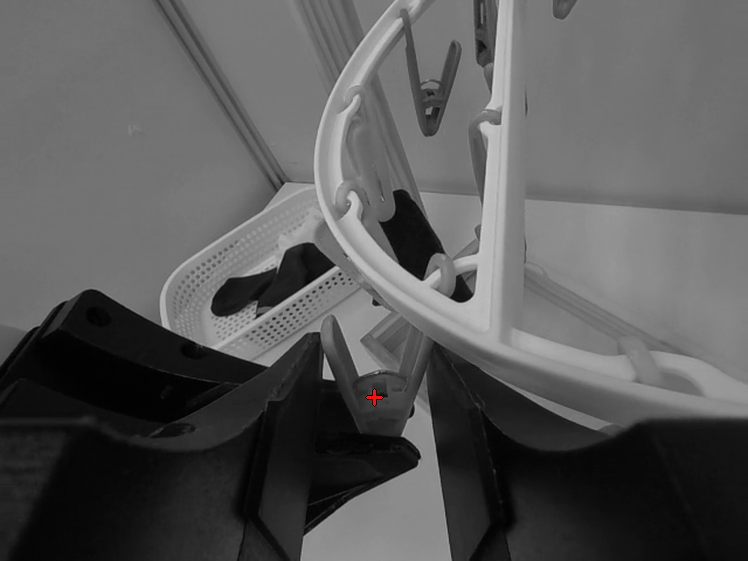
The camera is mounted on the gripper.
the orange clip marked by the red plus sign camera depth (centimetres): 15.2
